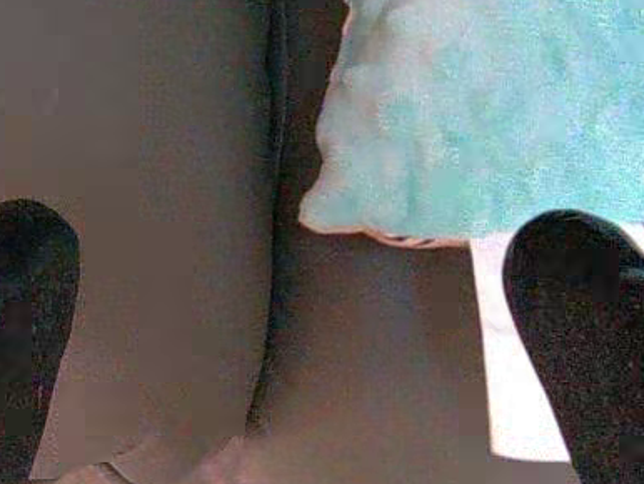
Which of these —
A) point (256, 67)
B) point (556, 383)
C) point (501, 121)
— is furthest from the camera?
point (256, 67)

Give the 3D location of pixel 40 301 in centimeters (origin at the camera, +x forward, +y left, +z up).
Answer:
(8.3, 3.6, -0.8)

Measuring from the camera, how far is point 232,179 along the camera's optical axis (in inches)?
8.05

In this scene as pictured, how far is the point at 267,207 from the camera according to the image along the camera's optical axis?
0.743ft

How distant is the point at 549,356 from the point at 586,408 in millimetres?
11

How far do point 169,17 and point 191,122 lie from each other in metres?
0.03

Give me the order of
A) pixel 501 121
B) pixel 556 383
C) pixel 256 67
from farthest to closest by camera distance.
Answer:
1. pixel 256 67
2. pixel 501 121
3. pixel 556 383

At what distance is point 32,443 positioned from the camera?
0.08 metres

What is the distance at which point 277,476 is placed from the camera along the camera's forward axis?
260mm

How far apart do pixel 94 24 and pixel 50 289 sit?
0.321 ft

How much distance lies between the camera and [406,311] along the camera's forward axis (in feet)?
0.74

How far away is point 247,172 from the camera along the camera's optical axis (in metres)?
0.21

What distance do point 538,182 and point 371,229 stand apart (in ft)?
0.15

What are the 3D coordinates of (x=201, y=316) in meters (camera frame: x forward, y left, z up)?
(0.197, 0.036, -0.022)

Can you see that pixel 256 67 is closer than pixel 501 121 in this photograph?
No

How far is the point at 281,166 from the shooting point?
23.4cm

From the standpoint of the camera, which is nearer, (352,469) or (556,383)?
(556,383)

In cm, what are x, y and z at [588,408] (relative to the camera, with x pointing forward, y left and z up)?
(8.7, -3.2, -2.0)

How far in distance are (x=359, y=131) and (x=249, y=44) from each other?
0.173 feet

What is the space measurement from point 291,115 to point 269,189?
3.0cm

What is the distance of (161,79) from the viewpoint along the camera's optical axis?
174 mm

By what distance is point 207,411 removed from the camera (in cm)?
21.4

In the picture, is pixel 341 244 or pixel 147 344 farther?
pixel 341 244
